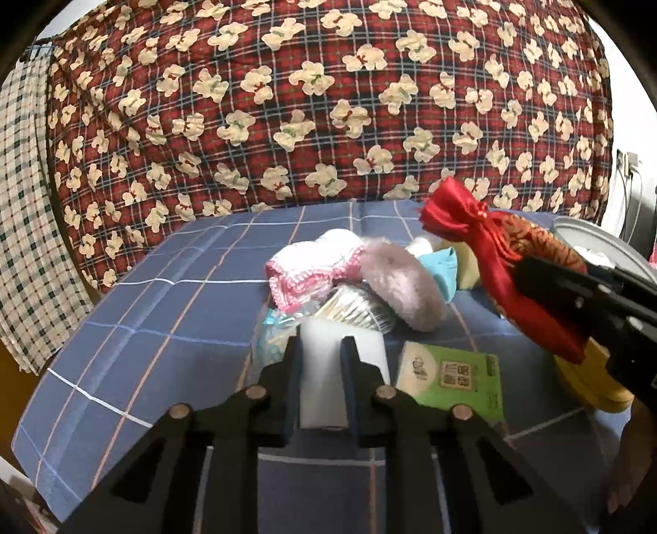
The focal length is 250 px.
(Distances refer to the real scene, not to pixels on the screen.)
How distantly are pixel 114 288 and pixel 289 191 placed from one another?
369 mm

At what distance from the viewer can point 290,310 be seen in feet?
0.635

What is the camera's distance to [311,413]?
0.347 feet

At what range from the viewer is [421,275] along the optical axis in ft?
0.536

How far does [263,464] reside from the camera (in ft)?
0.371

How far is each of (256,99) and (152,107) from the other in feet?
0.771

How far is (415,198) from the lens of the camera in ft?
1.578

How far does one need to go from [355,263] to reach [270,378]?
0.152 meters

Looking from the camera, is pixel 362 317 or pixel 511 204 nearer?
pixel 362 317

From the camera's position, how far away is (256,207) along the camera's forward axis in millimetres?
514

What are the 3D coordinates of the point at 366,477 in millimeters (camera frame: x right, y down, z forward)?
(24, 106, 104)

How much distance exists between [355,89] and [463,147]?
247mm

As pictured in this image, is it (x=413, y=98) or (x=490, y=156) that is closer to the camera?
(x=413, y=98)

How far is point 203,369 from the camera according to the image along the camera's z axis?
175mm

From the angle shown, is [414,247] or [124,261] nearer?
[414,247]

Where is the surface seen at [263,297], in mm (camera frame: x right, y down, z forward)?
(-60, 17, 251)

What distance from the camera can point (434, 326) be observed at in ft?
0.589
